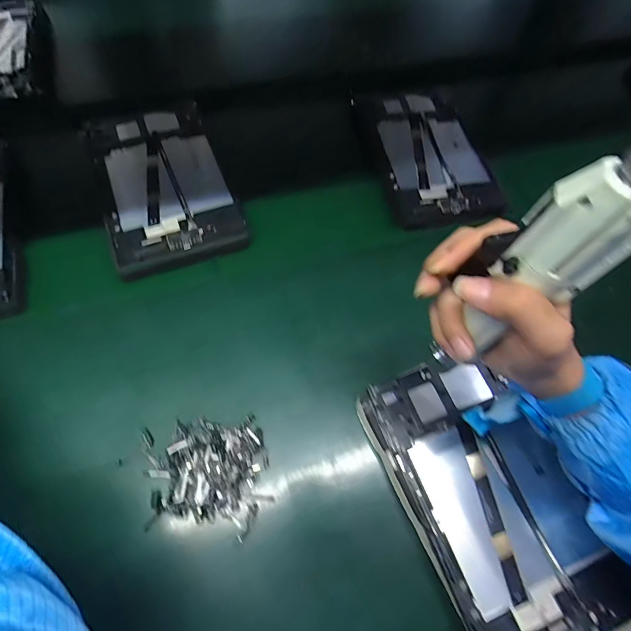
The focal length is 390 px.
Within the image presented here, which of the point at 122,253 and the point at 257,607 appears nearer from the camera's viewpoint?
the point at 257,607

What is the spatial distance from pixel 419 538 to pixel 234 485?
171 mm

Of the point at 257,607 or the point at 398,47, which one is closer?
the point at 257,607

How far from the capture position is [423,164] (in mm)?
536

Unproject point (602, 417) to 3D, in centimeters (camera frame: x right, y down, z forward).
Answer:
(19.0, 6.8, 25.7)

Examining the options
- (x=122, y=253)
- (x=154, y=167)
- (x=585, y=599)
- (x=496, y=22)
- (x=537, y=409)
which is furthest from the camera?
(x=496, y=22)

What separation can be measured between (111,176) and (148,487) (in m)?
0.374

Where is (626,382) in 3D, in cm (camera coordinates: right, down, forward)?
(22.0, 4.7, 27.5)

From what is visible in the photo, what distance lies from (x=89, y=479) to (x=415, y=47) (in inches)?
59.06

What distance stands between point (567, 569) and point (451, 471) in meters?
0.111

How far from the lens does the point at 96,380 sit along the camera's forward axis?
0.386m

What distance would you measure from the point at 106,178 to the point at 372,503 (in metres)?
0.483

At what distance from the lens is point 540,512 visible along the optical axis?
340 mm

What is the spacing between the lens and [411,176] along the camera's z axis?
0.521 m

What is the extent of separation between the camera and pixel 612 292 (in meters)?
0.492

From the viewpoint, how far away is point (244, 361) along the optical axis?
1.373 ft

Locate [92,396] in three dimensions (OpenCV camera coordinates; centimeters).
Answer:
(-21.8, 7.9, 38.0)

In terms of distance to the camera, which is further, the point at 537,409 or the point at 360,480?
the point at 360,480

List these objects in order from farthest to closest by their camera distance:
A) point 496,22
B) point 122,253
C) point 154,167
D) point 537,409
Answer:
point 496,22
point 154,167
point 122,253
point 537,409

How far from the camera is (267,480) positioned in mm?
358

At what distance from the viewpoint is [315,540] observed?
1.136 ft

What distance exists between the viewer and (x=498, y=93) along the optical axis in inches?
47.42

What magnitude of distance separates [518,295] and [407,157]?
39.4 cm
